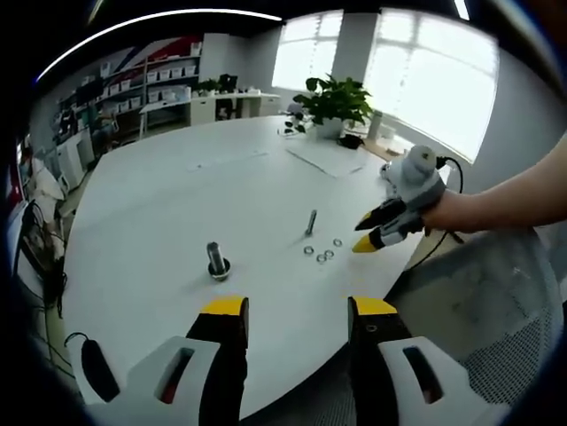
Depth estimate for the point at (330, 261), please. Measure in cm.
33.1 centimetres

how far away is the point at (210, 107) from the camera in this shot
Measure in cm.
228.3 centimetres

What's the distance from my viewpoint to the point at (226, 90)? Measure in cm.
280.7 centimetres

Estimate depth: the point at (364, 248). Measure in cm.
28.6 centimetres

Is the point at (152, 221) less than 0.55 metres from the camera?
Yes

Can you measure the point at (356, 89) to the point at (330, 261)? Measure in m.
0.868 metres

